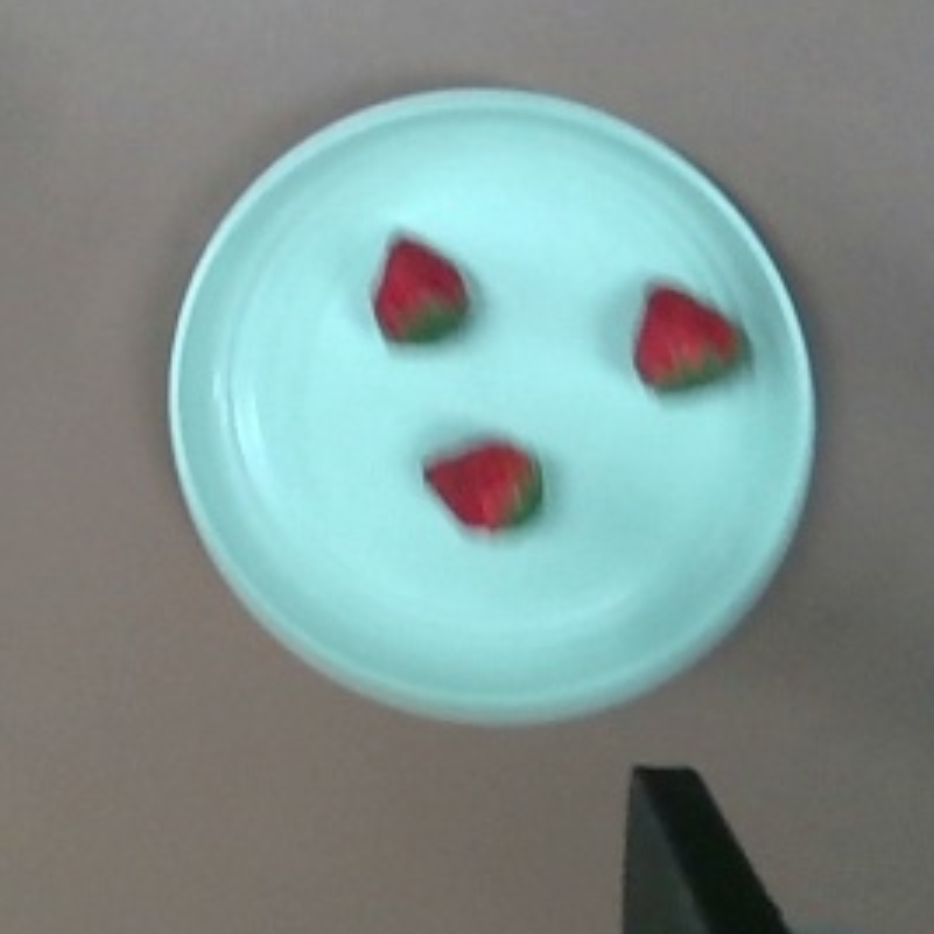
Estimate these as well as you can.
Input: Is the width of the plate seen at x=306, y=522 larger than 8 cm?
Output: Yes.
Input: Which lateral direction should the plate seen at x=306, y=522 be displaced in so that it is horizontally centred in the frame, the camera remaining stationary?
Output: Right.
